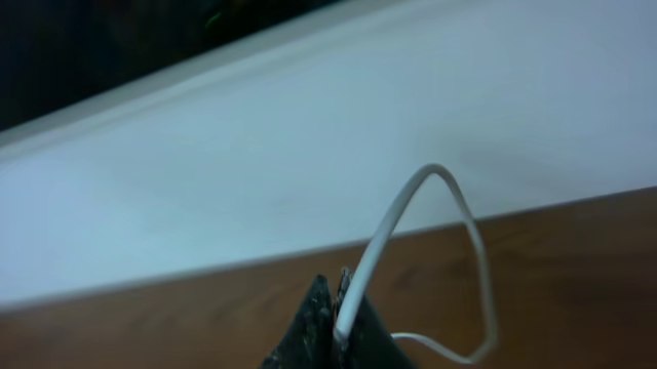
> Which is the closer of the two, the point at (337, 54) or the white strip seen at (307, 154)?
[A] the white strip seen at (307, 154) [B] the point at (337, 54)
B
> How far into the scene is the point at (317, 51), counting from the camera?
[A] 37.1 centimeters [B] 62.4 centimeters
A
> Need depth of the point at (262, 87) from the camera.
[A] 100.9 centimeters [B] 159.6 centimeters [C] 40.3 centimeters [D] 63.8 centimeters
C
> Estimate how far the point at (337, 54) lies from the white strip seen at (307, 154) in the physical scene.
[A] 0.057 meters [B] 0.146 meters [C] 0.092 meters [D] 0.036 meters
B
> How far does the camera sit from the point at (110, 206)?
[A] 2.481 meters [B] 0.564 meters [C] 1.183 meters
B
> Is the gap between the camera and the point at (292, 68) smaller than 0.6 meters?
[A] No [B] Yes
B
